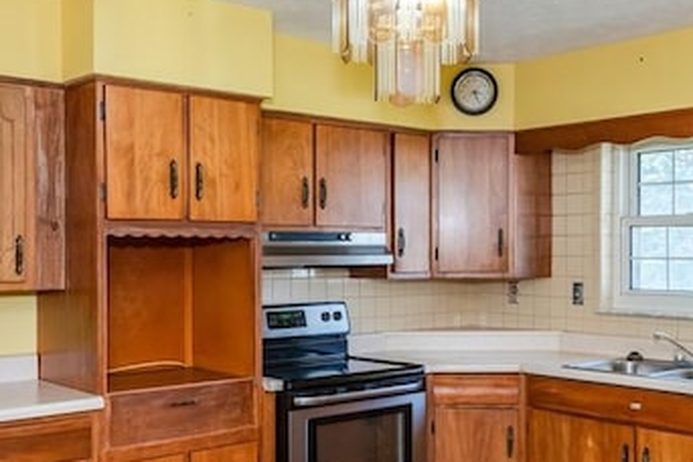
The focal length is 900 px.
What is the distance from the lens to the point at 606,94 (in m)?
4.20

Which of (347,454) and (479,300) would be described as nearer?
(347,454)

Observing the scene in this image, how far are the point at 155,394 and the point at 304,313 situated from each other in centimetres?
98

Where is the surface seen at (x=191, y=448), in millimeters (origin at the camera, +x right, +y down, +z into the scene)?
(-582, 822, 3415)

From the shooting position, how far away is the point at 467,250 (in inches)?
179

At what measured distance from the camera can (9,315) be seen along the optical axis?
3595 mm

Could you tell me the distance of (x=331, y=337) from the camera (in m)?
4.26

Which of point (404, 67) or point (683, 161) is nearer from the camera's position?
point (404, 67)

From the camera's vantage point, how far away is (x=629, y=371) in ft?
12.8

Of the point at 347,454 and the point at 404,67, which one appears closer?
the point at 404,67

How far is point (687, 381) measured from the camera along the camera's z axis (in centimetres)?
346

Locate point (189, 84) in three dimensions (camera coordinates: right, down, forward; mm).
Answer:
(-589, -552, 3488)

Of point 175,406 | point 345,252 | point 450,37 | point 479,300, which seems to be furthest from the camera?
point 479,300

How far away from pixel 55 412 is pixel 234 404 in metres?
0.71

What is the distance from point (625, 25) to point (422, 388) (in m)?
1.81

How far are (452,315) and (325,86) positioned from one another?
154cm

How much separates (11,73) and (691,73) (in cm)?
274

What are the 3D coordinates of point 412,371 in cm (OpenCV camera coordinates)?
(29, 63, 398)

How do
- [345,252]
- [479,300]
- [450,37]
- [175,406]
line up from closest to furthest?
[450,37], [175,406], [345,252], [479,300]

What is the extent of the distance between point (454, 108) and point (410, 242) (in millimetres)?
733

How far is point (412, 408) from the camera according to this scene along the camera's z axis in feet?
13.1

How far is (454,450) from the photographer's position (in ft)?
13.5

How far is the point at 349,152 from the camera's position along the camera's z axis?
425cm
